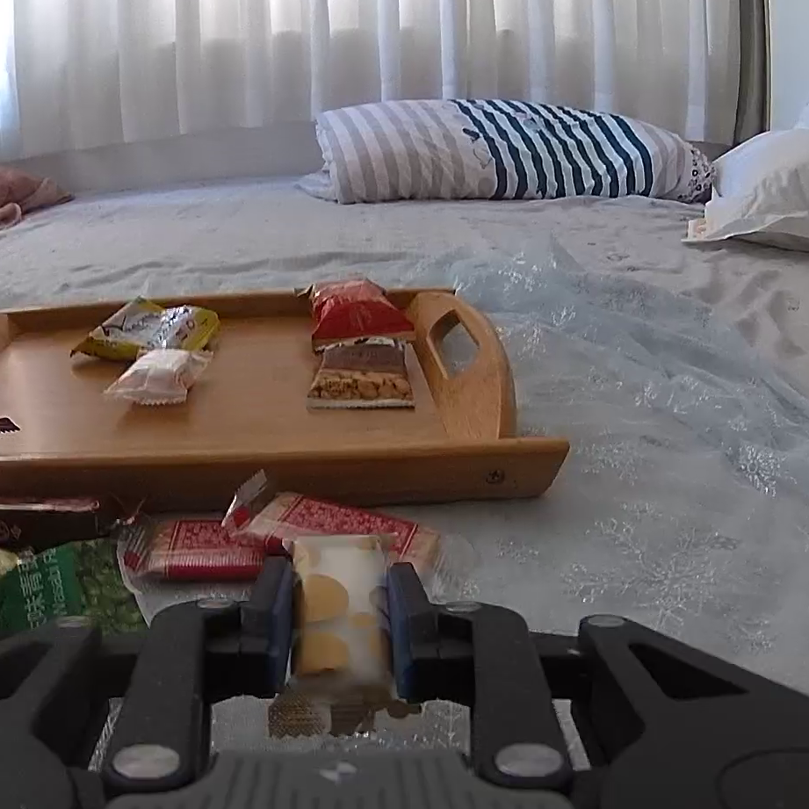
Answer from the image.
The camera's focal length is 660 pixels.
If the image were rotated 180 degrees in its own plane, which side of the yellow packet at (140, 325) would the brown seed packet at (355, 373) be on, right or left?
Left.

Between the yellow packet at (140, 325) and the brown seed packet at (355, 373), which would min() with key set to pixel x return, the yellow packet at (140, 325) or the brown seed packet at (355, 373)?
The yellow packet.

